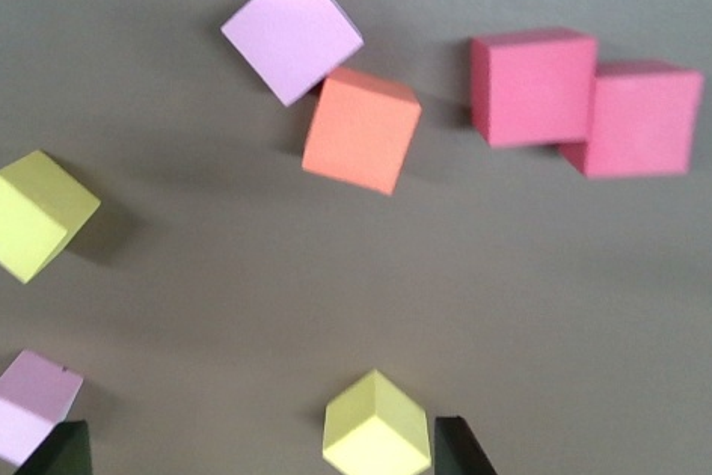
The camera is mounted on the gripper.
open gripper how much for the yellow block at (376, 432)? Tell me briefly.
9.1 cm
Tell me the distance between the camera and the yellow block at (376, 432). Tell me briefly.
Roughly 45.0 cm from the viewpoint.
